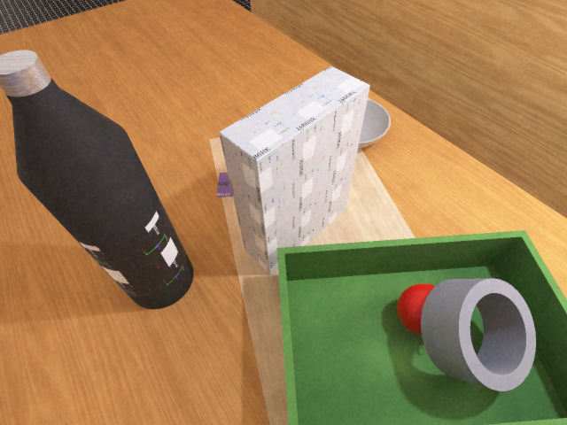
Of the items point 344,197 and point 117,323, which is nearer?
point 117,323

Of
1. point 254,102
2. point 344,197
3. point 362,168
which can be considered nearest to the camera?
point 344,197

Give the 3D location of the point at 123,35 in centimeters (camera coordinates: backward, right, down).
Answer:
(-89.9, -42.1, -46.5)

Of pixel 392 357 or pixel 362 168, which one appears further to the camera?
pixel 362 168

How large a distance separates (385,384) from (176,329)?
25.5cm

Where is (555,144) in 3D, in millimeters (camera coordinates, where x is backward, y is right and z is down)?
(-648, 515, -128)

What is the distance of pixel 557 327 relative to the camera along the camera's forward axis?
0.36 m

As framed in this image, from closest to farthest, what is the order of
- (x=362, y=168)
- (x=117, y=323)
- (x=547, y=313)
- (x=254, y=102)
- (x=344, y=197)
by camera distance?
1. (x=547, y=313)
2. (x=117, y=323)
3. (x=344, y=197)
4. (x=362, y=168)
5. (x=254, y=102)

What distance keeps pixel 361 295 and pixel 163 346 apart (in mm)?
255

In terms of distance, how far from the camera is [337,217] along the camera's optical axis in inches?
20.60

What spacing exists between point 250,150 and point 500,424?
320 mm

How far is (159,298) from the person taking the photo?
16.62 inches

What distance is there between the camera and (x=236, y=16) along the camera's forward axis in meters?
0.95

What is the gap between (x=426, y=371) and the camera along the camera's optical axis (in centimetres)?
38.6

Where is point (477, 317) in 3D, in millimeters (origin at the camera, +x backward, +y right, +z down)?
(-422, 239, 130)

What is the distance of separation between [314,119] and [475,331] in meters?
0.32

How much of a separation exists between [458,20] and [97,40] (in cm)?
86.0

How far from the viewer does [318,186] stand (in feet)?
1.35

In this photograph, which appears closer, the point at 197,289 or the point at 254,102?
the point at 197,289

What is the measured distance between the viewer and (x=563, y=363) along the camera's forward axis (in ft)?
1.18

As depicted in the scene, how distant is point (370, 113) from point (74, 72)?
26.89 inches

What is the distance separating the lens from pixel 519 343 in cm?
34.8

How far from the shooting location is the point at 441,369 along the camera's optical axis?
352 millimetres
